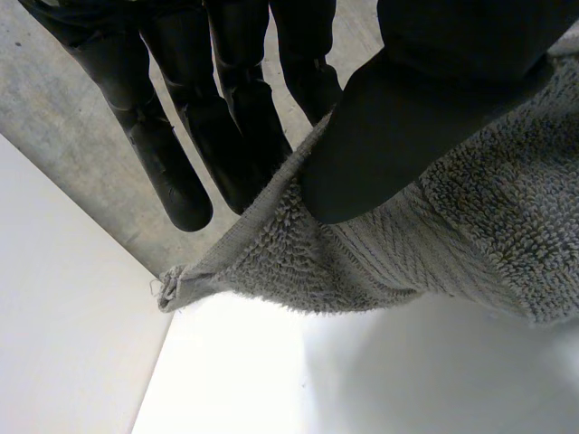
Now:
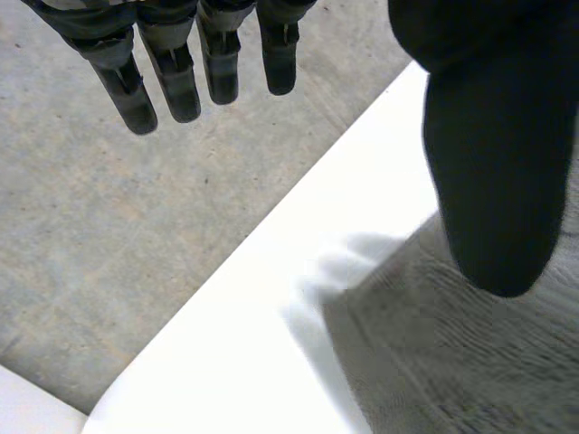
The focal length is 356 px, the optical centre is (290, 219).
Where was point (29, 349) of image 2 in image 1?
[143, 243]
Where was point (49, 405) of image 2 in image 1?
[155, 284]
